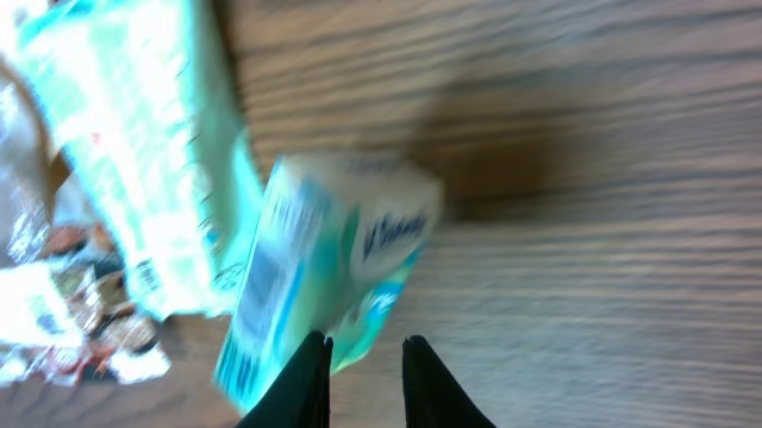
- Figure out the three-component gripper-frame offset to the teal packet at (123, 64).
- About 0.079 meters to the left, 0.063 meters up and 0.054 meters forward.
